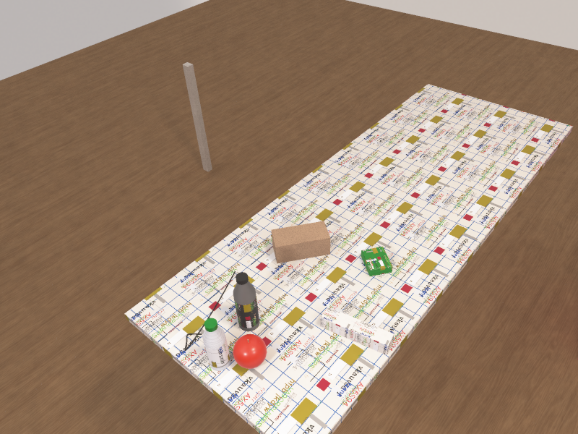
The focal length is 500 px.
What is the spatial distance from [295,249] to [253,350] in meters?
0.376

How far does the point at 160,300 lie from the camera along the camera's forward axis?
1413 millimetres

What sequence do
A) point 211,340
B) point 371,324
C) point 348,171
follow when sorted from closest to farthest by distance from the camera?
point 211,340, point 371,324, point 348,171

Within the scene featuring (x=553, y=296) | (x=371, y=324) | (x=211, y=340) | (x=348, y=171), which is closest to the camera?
(x=211, y=340)

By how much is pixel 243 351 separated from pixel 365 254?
48.3 cm

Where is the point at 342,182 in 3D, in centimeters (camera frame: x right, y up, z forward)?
(19.0, 12.3, 178.3)

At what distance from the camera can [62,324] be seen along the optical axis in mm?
2476

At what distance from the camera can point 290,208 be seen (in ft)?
5.539

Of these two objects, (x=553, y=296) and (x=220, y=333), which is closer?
(x=220, y=333)

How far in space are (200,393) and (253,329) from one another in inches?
39.49

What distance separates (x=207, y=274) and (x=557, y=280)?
1.922 meters

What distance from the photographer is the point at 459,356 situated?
2.227 meters

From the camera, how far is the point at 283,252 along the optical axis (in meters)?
1.473

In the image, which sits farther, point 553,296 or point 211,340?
point 553,296

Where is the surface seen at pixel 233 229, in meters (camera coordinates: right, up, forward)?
(-0.330, -0.075, 2.941)

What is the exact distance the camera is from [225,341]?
1190 millimetres

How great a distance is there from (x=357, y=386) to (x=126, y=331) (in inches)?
61.93

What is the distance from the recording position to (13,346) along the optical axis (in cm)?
239.2

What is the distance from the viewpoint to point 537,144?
1.902 meters

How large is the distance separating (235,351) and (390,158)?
100.7 cm

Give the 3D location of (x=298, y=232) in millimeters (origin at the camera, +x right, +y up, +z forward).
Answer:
(27, -46, 1493)

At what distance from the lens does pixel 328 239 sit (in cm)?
147.2

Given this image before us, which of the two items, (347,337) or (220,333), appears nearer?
(220,333)
